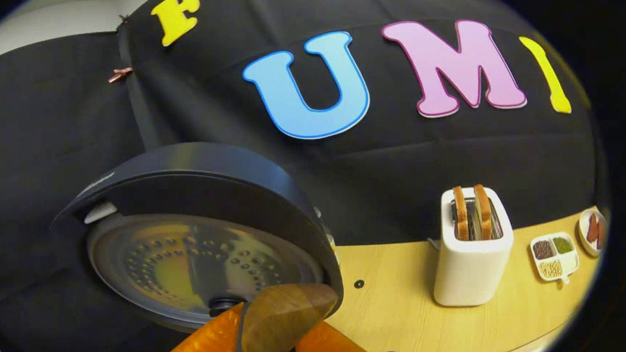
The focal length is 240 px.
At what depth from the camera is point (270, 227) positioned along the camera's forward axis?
0.10 meters

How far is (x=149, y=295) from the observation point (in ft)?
0.48

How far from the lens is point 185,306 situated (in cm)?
16.0

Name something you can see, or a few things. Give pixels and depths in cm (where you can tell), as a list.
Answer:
- small plate [592, 229]
- table [406, 311]: 34.7 cm
- white toaster [471, 253]
- spoon [279, 321]: 7.3 cm

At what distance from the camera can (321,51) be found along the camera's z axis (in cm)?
52.9

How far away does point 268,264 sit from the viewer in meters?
0.14

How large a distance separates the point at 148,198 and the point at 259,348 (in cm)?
8.8

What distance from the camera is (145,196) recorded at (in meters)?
0.08

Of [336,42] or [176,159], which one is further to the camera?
[336,42]

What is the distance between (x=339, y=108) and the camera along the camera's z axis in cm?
57.5

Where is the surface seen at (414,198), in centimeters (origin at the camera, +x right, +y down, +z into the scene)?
(28.8, 6.1, 60.8)

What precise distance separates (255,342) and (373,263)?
0.53 meters

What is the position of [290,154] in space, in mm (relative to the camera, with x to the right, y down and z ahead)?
(-63, -70, 666)

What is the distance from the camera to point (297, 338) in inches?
2.88

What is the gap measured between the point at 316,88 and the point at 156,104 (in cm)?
54.8

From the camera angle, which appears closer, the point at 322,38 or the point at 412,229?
the point at 322,38

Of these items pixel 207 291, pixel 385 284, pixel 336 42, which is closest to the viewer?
pixel 207 291

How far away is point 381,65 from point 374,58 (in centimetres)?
2.8
